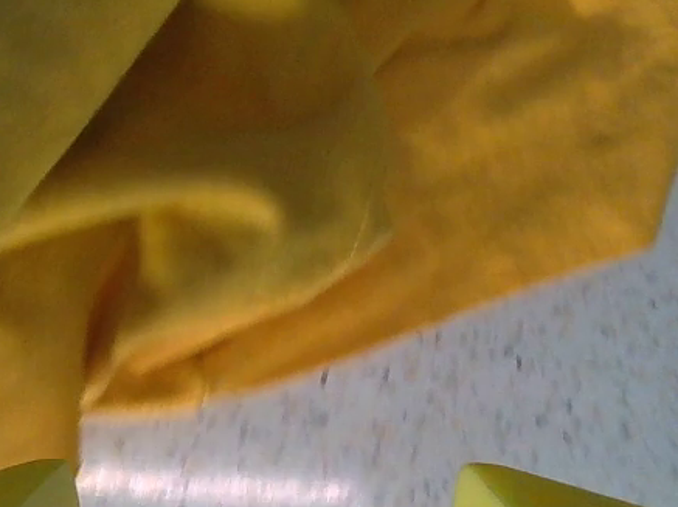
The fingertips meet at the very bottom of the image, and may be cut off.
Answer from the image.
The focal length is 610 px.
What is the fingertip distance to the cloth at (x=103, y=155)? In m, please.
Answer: 0.065 m
